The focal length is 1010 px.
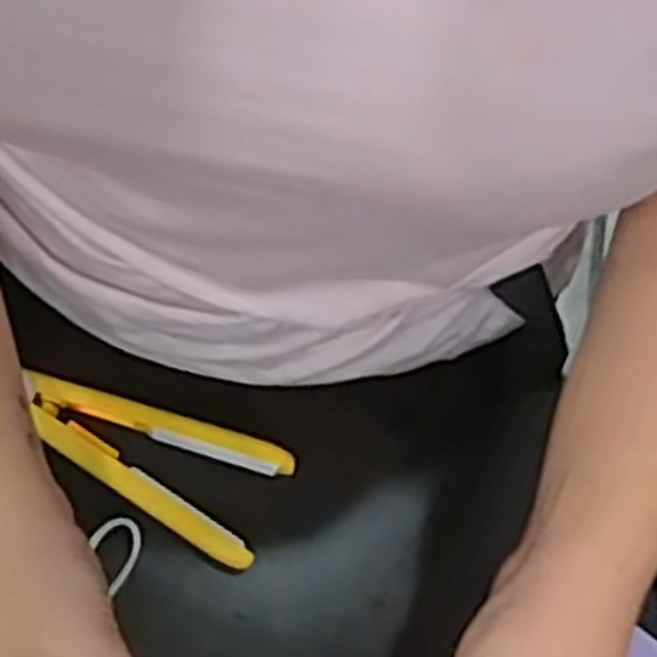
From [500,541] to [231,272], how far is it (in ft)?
0.799

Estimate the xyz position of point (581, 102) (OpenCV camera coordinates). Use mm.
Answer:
(52, -47, 225)

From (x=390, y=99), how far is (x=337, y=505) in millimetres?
319

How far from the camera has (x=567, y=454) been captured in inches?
15.20

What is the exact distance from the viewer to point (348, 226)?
0.282 metres

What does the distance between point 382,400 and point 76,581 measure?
0.731ft

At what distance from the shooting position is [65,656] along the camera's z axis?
1.094 ft

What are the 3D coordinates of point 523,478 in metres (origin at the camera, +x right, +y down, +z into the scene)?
(0.094, 0.075, 0.525)

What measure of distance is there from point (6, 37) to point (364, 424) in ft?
1.080

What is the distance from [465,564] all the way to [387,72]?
34.4 centimetres

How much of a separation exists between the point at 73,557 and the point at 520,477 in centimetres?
25.5

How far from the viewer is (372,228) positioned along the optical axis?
0.918 ft

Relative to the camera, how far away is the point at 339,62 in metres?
0.221

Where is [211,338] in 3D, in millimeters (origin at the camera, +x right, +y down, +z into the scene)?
(-50, 4, 425)

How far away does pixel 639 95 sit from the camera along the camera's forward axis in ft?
0.738

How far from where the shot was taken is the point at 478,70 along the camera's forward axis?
21.9 cm

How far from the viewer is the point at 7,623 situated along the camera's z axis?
0.331 meters

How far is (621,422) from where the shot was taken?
14.68 inches
